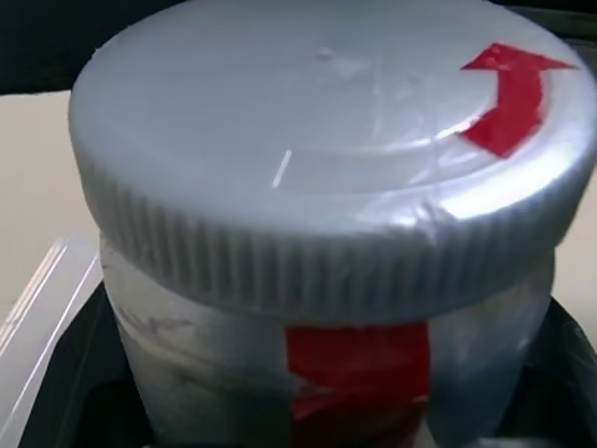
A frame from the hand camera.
From where this photo was taken, how far away is pixel (323, 92)? A rough figure will do. Answer: 3 in.
Find the distance between pixel (196, 12) and the camera. A rough figure will do. Answer: 3 in.
Camera distance of pixel (164, 416)? A rough figure will do. Answer: 3 in.
Pixel (238, 6) — depth? A rough figure will do. Answer: 3 in.
Please report the distance between the lens and pixel (192, 407). A rough figure will do. Answer: 3 in.
Please report the distance between the lens and pixel (179, 87). A rough figure will do. Answer: 3 in.
